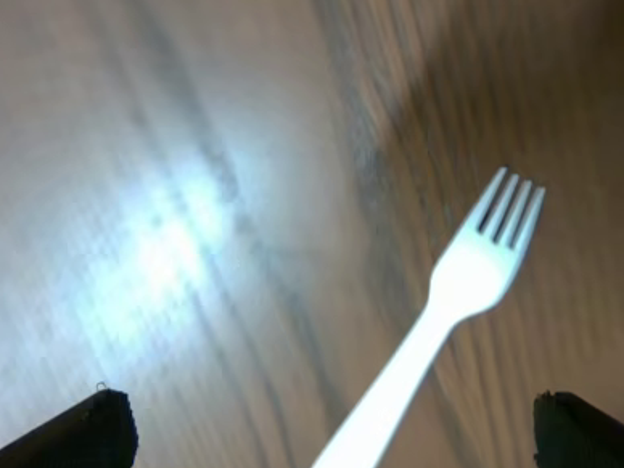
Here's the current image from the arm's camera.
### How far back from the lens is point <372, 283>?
198 millimeters

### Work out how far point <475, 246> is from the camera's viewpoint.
178 millimeters

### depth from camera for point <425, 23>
170 millimeters

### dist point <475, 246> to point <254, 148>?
85 millimeters

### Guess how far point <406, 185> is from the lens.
186 millimeters

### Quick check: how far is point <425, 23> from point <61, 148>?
138 millimeters

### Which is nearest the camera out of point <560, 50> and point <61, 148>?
point <560, 50>

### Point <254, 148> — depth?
189 millimeters

